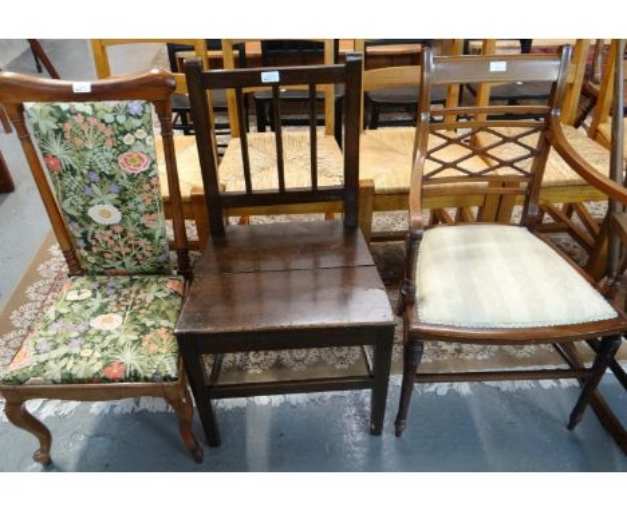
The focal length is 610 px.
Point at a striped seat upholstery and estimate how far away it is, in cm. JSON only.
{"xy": [499, 281], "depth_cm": 135.3}
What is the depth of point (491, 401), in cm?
157.2
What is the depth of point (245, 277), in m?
1.352
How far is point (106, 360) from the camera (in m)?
1.261
